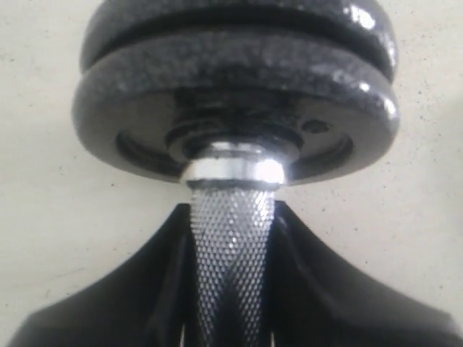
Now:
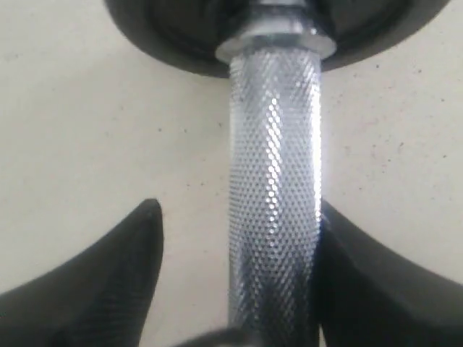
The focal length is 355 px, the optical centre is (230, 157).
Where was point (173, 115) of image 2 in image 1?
[134, 180]
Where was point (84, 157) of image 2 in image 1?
[32, 186]
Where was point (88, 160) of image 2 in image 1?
[34, 191]
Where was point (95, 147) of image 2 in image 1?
[47, 181]
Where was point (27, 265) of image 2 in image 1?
out of view
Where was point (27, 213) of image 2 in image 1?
out of view
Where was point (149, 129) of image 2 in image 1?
[106, 184]
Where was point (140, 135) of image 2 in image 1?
[95, 187]
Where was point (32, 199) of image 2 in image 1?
out of view
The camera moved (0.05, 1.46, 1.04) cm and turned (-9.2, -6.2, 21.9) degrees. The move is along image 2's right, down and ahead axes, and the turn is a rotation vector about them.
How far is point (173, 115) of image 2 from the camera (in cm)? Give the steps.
Same point in image 1: (134, 180)
Lens distortion: small
Corrected for the turn = (134, 180) rotated by (9.2, 6.2, -21.9) degrees = (178, 150)
Parallax in y = 150 - 115 = 35 px
Pixels from centre = 150 - 157 = -7 px
Depth = (focal length × move down - pixels from centre × move ahead) / parallax = (355 × 1.46 - (-7) × 1.04) / 35 = (518.3 - (-7.28)) / 35 = 525.58 / 35 = 15.0 cm
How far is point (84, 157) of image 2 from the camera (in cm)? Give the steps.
Same point in image 1: (32, 186)
Lens distortion: small
Corrected for the turn = (32, 186) rotated by (9.2, 6.2, -21.9) degrees = (94, 190)
Parallax in y = 190 - 157 = 33 px
Pixels from centre = 190 - 157 = 33 px
Depth = (focal length × move down - pixels from centre × move ahead) / parallax = (355 × 1.46 - 33 × 1.04) / 33 = (518.3 - 34.32) / 33 = 483.98 / 33 = 14.7 cm
